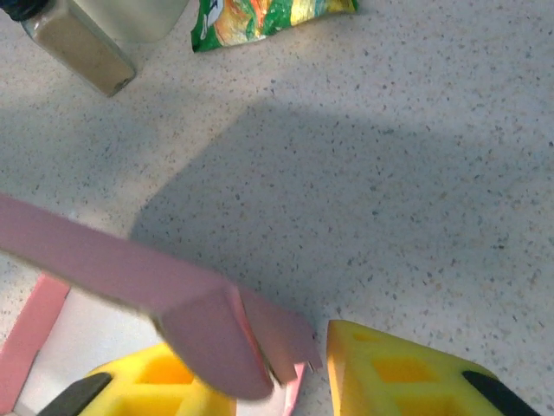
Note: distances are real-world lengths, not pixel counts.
(1) How far are point (420, 198) and point (467, 369) from each other?
Solution: 6.7 inches
(2) Find the distance between point (409, 219) and the camera.
Solution: 8.5 inches
(3) What's the camera depth reading for point (420, 198)?
Solution: 8.6 inches
(4) How far away does point (467, 369) sit from the point where this was shot?
Solution: 2.5 inches
(5) Camera-to-point (273, 285) range?
Solution: 9.1 inches
